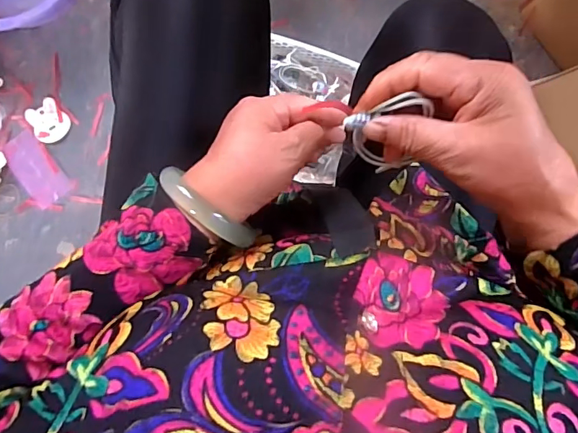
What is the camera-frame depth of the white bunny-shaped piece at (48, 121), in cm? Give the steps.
Opposite edges: (38, 106), (62, 141)
Actual span across the line of sight ≈ 7.0 cm
Span in the image = √((62 − 38)² + (141 − 106)²) = 42 px
Focal length ≈ 470 px
Distance from the camera = focal length × actual span / span in the image = 470 × 7.0 / 42 = 78.3 cm
